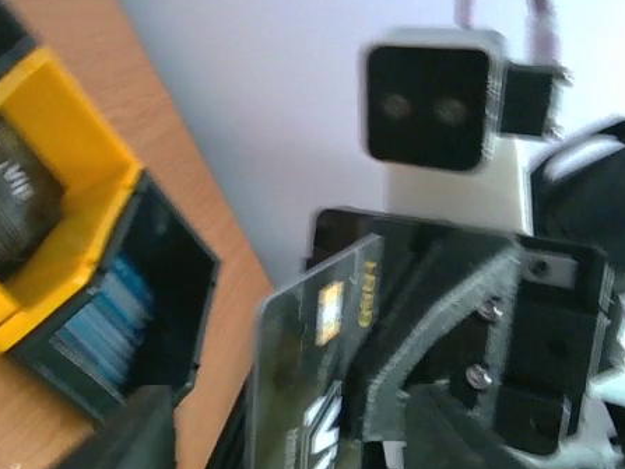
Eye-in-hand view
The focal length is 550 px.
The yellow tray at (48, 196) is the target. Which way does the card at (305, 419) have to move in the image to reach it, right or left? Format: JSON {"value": "left"}
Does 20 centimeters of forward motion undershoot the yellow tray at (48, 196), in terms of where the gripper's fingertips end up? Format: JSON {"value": true}
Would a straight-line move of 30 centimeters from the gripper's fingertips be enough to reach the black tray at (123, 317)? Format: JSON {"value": false}
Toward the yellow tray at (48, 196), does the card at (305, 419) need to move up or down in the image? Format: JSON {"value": "up"}
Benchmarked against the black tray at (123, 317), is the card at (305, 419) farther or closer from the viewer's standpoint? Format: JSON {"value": "closer"}
